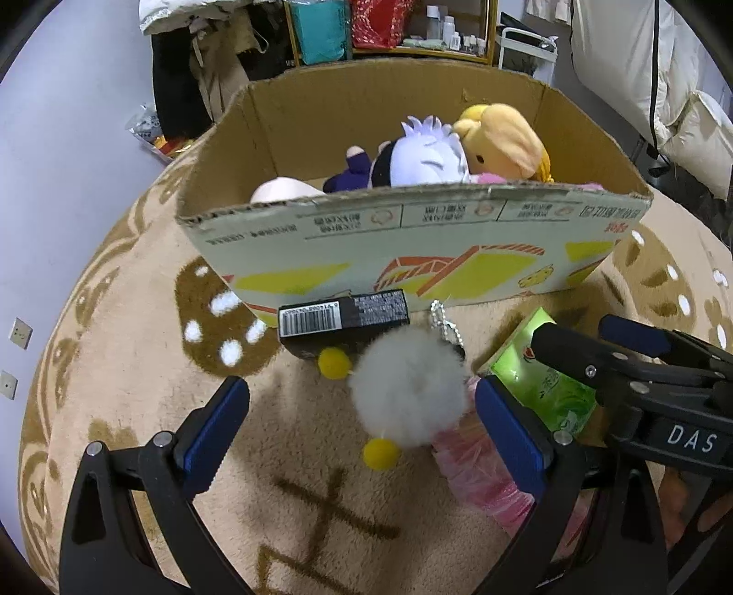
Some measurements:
From where the picture was taken, the surface at x=601, y=255 is about 13.7 centimetres away.
In this image, the depth of the surface at x=120, y=260 is roughly 24.2 centimetres.
The z-distance from the camera to the surface at x=577, y=269 is 15.1 centimetres.
The surface at x=593, y=381 and the surface at x=577, y=269 sit about 10.6 centimetres from each other.
From where the picture was taken, the surface at x=593, y=381 is about 7.8 centimetres away.
Of the surface at x=229, y=483 and the surface at x=248, y=149, the shallower in depth is the surface at x=229, y=483.
In this image, the depth of the surface at x=529, y=262 is roughly 13.7 centimetres.
